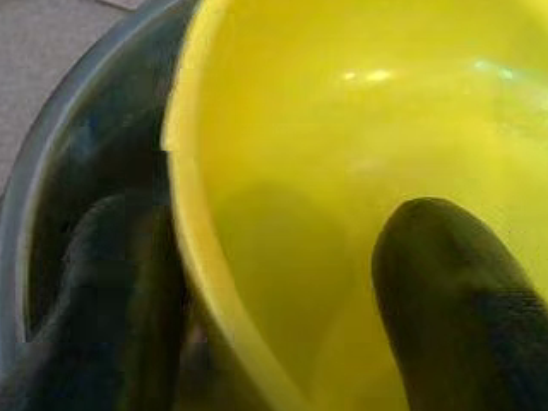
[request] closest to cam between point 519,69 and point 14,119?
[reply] point 519,69
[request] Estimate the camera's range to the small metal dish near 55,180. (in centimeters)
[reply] 13.5
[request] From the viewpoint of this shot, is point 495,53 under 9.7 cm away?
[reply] No.
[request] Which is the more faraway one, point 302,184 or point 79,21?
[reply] point 79,21
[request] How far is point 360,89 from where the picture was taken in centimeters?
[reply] 13.2
